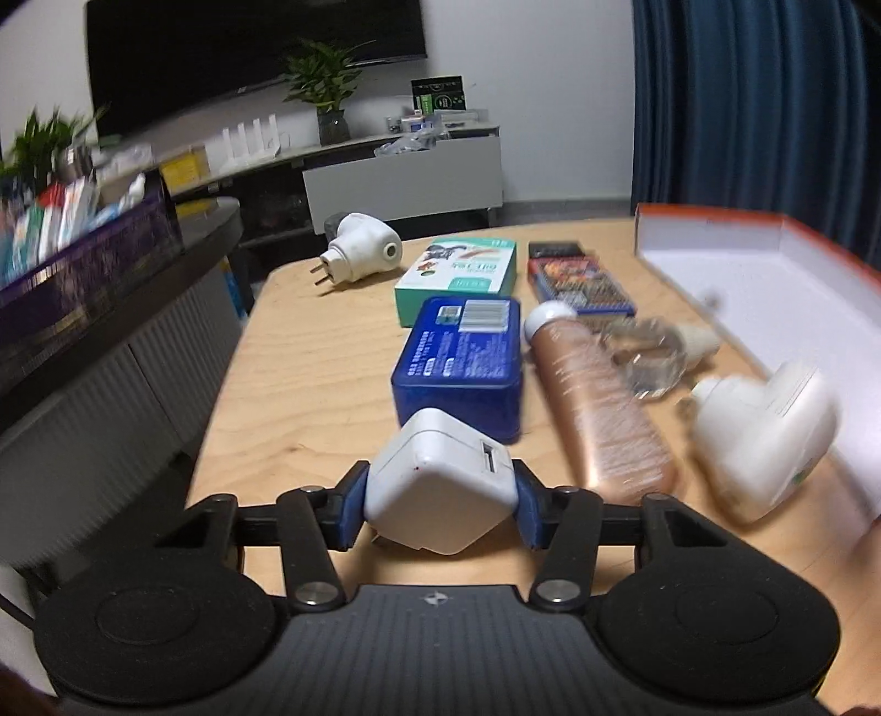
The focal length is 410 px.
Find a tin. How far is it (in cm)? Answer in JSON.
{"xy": [459, 353], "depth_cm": 19.2}
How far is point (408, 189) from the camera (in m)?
1.143
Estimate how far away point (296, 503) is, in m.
0.095
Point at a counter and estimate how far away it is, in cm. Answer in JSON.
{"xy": [308, 358], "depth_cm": 26.2}
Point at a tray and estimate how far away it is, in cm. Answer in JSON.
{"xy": [770, 292], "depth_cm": 28.3}
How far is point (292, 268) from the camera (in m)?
0.404
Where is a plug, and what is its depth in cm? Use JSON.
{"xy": [363, 254], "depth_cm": 32.4}
